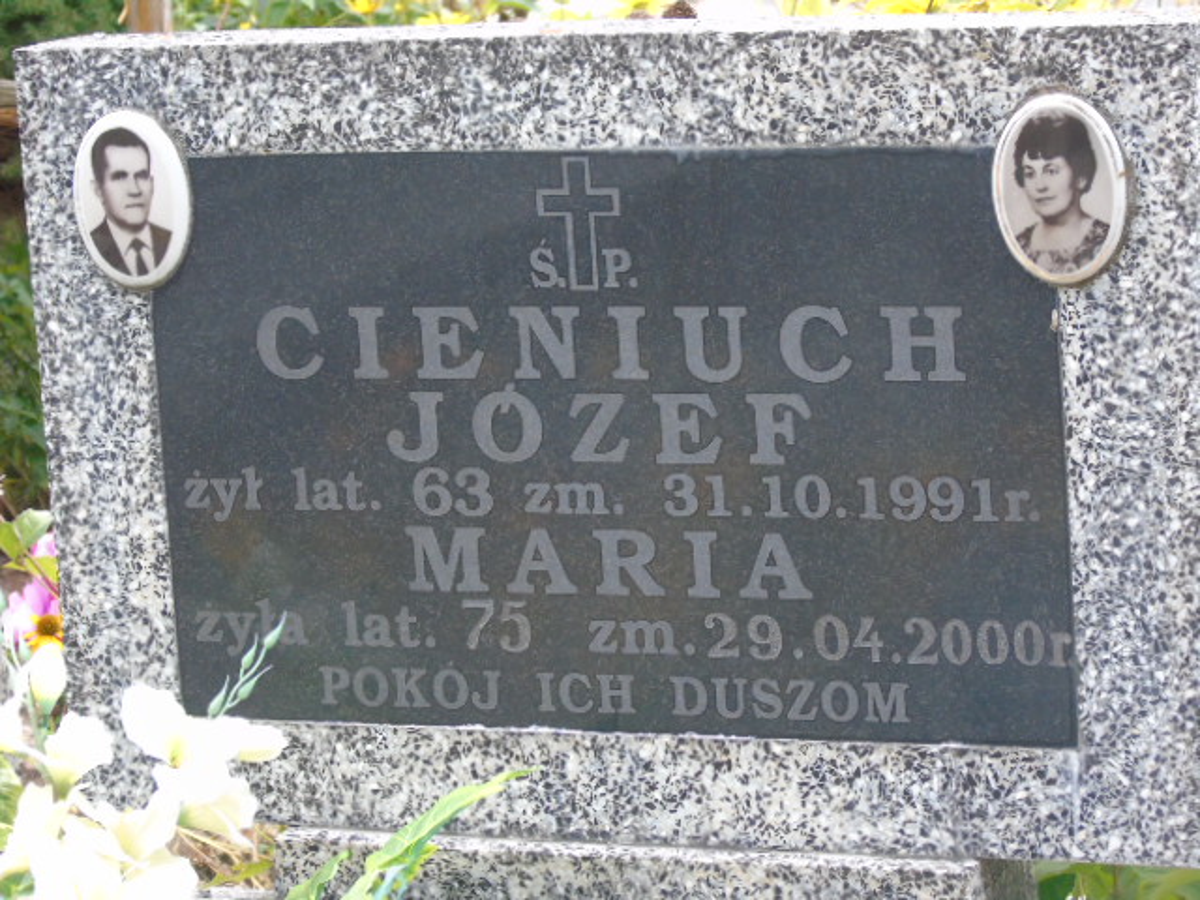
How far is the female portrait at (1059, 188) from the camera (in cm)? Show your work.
Edges: (1059, 92), (1059, 285)
Actual size: about 11.5 cm
Apparent size = 285 - 92 = 193 px
Focal length: about 4920 px
Depth = focal length * actual size / apparent size = 4920 * 11.5 / 193 = 293.2 cm
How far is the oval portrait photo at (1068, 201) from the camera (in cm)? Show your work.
Edges: (1059, 92), (1059, 286)
Actual size: about 11.6 cm
Apparent size = 286 - 92 = 194 px
Depth = focal length * actual size / apparent size = 4920 * 11.6 / 194 = 294.2 cm
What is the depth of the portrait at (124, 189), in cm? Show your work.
Edges: (132, 110), (132, 290)
Actual size: about 11.5 cm
Apparent size = 290 - 110 = 180 px
Depth = focal length * actual size / apparent size = 4920 * 11.5 / 180 = 314.3 cm
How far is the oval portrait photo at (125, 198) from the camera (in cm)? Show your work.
Edges: (133, 110), (132, 289)
Actual size: about 11.5 cm
Apparent size = sqrt((133 - 132)^2 + (289 - 110)^2) = 179 px
Depth = focal length * actual size / apparent size = 4920 * 11.5 / 179 = 316.1 cm
